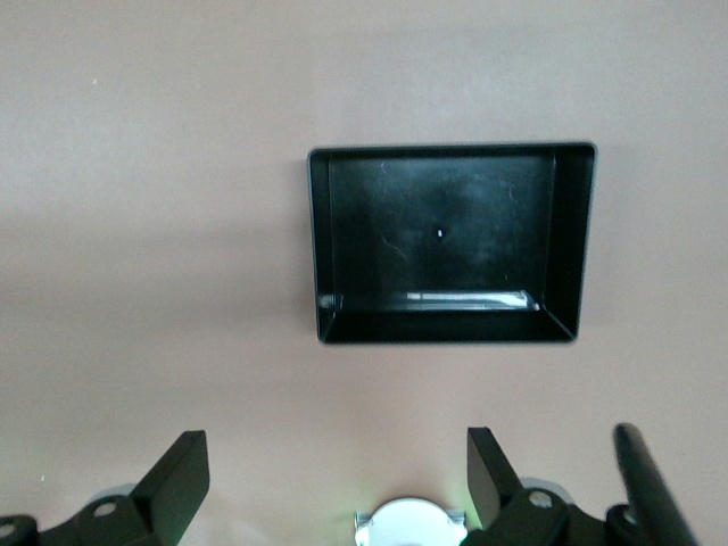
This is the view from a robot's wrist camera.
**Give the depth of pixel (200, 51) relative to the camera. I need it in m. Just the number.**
0.57

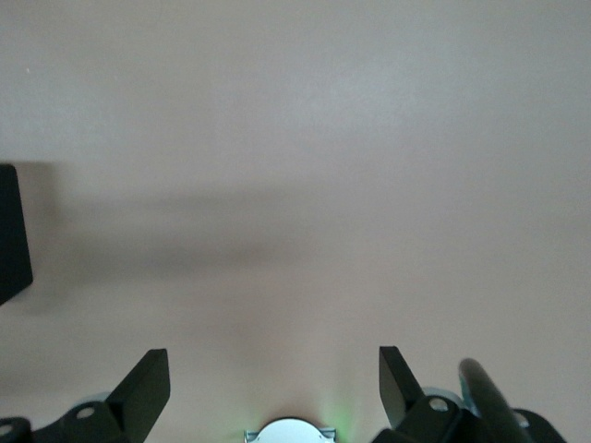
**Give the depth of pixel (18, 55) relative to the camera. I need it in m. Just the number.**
0.57

